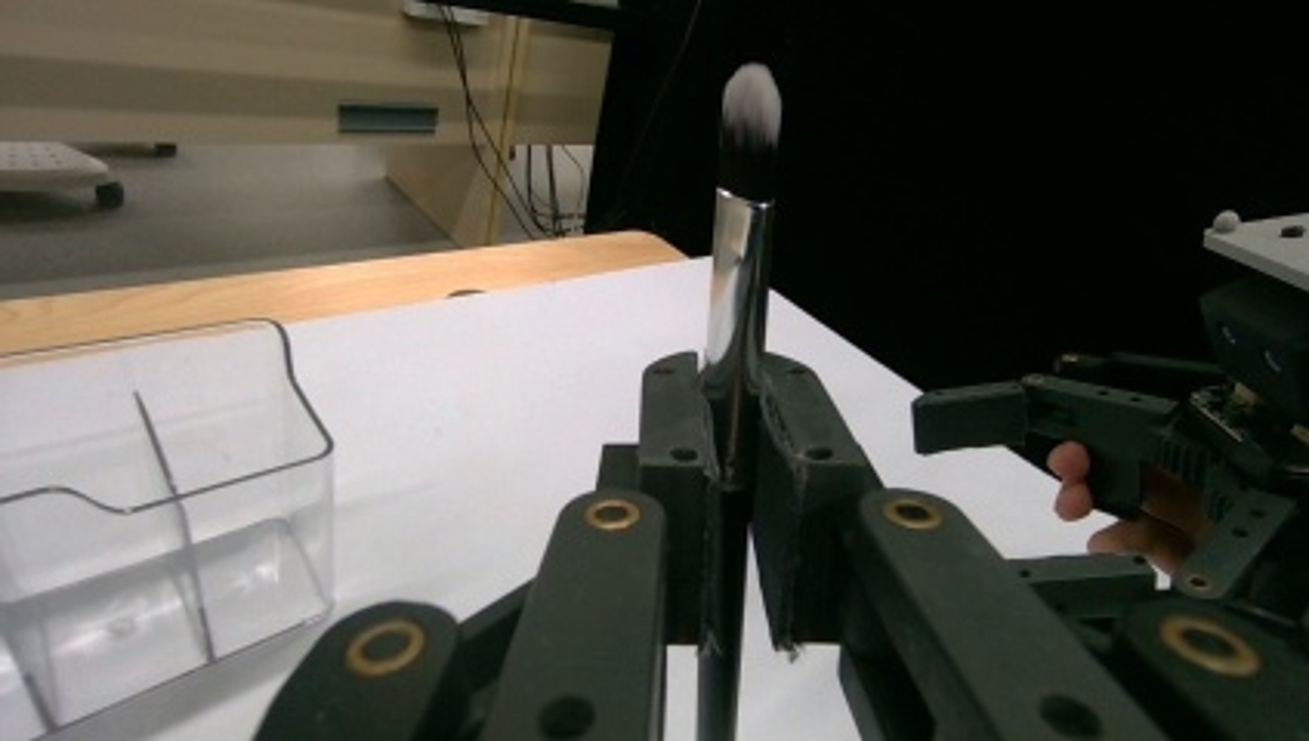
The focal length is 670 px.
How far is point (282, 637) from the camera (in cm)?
24.8
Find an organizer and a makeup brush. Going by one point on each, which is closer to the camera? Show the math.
Organizer: at (112, 594), depth ≈ 18.9 cm
Makeup brush: at (751, 100), depth ≈ 8.0 cm
Comparison: 8.0 < 18.9
Closer: makeup brush
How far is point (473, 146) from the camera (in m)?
1.610
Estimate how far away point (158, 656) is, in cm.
21.4
